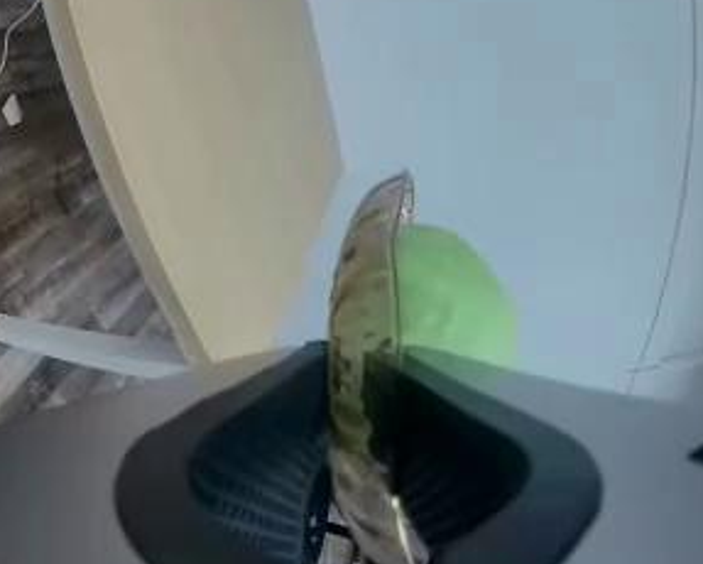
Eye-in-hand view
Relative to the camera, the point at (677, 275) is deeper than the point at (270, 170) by 755 mm.
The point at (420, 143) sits 1213 mm from the camera.
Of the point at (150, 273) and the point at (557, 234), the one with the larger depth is the point at (557, 234).
